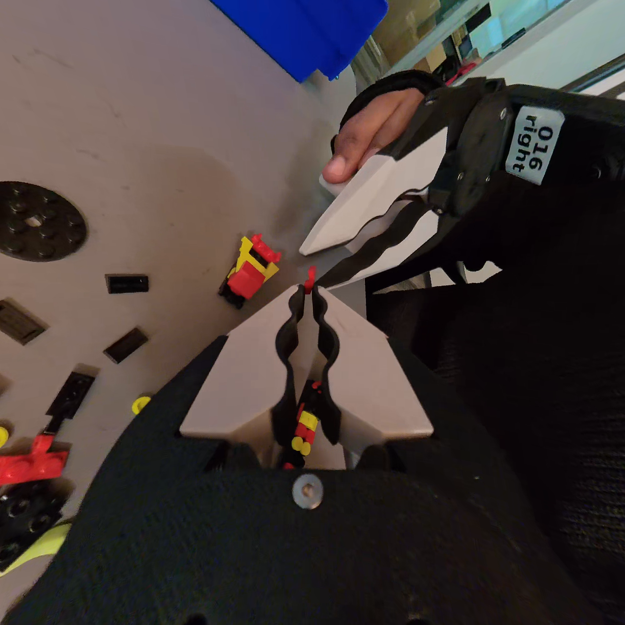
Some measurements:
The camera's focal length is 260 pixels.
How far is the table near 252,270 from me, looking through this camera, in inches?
6.2
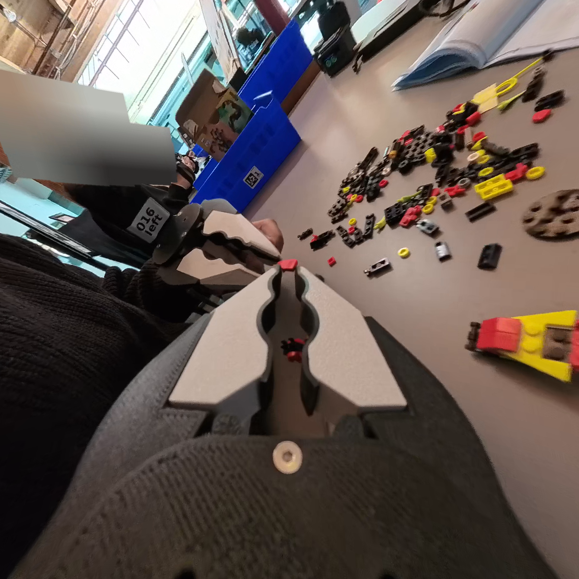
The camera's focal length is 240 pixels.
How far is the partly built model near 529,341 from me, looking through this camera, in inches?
4.3
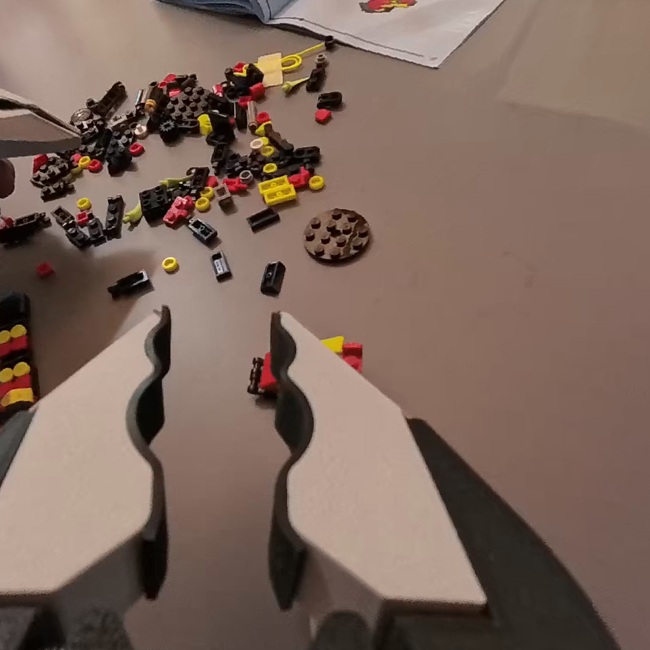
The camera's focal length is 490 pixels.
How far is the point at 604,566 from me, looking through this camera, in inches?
6.8
